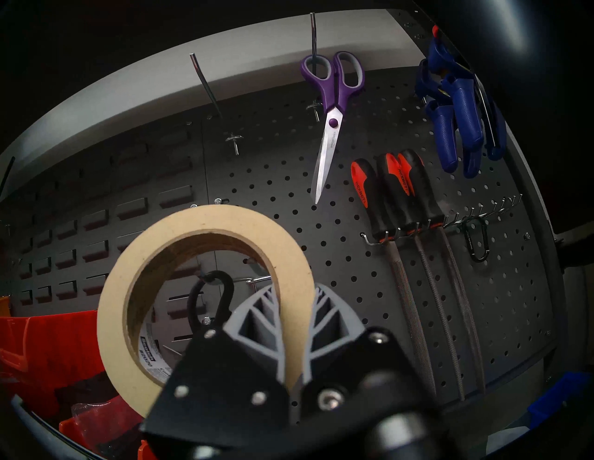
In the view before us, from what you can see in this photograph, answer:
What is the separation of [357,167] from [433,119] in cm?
12.5

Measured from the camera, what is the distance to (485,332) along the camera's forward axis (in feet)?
0.79

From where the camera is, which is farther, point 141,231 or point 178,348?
point 141,231

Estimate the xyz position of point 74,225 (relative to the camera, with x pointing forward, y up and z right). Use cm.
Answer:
(31.3, 0.4, -35.8)

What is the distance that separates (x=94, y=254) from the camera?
11.82 inches

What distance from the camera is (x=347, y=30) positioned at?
53.3 cm

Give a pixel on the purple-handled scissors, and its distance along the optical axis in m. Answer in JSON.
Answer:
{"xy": [330, 105], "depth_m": 0.231}

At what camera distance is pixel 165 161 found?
0.33m

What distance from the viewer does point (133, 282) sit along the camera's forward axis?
110mm

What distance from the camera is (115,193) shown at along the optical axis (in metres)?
0.32

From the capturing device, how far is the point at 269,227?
0.407 feet

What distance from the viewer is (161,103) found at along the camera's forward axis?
50.4 centimetres

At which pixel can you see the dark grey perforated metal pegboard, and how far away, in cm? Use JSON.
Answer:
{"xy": [337, 244], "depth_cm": 28.2}

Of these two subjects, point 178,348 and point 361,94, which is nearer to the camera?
point 178,348

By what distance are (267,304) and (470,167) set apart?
0.29 metres

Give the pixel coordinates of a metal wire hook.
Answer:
(256, 279)

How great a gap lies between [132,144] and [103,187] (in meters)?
0.09

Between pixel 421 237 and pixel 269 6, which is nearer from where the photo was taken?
pixel 421 237

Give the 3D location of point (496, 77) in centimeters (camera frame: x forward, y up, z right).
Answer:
(16.6, 14.6, 19.7)

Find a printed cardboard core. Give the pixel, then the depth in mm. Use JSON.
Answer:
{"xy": [147, 346], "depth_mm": 110}

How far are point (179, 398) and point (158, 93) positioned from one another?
68.0 cm
